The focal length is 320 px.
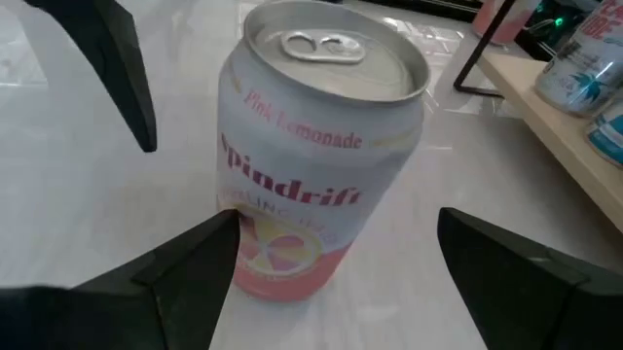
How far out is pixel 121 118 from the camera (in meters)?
0.22

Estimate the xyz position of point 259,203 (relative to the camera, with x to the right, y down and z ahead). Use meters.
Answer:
(-0.016, 0.009, 0.101)

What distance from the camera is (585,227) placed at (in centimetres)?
24.5

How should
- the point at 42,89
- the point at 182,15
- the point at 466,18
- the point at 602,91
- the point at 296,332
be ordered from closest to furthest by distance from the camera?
1. the point at 296,332
2. the point at 42,89
3. the point at 602,91
4. the point at 182,15
5. the point at 466,18

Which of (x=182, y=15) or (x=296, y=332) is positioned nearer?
(x=296, y=332)

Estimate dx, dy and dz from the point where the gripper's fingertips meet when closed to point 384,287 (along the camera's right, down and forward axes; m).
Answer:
(0.031, 0.044, 0.066)

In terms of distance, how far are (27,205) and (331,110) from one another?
0.18 metres

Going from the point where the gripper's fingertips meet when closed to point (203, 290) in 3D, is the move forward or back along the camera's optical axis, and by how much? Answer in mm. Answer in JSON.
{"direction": "back", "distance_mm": 31}

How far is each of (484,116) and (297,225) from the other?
0.30m

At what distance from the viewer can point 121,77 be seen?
0.13 m

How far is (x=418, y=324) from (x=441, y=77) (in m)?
0.29

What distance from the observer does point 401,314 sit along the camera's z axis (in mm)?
167

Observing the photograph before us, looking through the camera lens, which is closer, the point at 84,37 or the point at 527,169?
the point at 84,37

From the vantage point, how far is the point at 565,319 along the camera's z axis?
0.06 metres

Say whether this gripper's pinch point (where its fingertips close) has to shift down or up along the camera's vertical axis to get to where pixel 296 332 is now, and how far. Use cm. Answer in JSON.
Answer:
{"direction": "down", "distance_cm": 5.7}

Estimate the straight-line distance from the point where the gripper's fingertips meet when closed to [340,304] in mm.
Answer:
73

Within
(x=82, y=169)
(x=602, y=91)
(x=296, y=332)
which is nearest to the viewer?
(x=296, y=332)

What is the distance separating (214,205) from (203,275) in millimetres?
113

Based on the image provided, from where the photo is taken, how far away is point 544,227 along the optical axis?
0.23 metres

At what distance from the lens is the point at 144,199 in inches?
7.04

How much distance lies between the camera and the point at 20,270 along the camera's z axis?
0.14 meters

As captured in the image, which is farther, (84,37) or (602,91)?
(602,91)

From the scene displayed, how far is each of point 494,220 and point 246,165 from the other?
0.684 ft

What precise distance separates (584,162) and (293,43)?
0.24 metres

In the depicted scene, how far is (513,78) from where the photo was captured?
29.3cm

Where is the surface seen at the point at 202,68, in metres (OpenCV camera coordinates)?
(-0.094, -0.094, 0.276)

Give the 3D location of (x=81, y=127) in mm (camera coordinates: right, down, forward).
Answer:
(-149, -31, 204)
